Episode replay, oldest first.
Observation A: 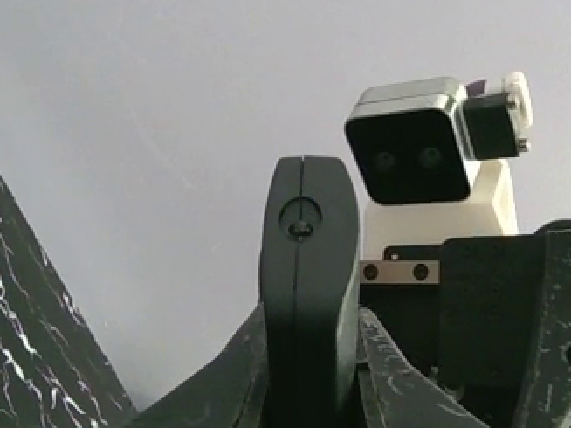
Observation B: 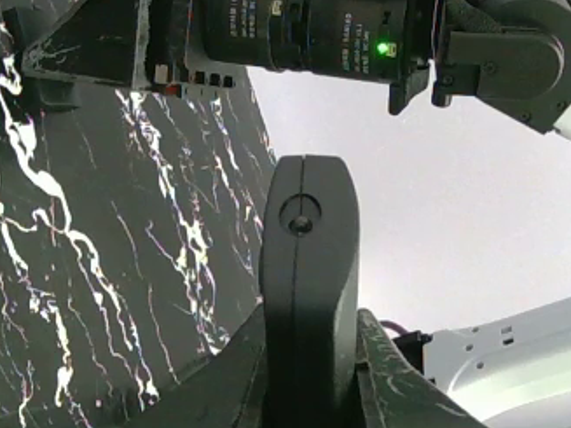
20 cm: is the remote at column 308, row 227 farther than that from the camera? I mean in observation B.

No.

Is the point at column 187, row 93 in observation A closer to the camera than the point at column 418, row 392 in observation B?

No.

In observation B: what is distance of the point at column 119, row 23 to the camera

35.7 cm.

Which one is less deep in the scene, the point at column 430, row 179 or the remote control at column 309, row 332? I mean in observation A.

The remote control at column 309, row 332.

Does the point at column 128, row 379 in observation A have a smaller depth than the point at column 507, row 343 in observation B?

No.

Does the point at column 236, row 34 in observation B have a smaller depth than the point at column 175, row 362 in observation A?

Yes.

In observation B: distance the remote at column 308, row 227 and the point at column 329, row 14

25.2 cm.

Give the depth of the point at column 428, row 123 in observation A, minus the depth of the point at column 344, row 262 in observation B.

14.8 cm.

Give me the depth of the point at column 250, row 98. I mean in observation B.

72.6 cm.

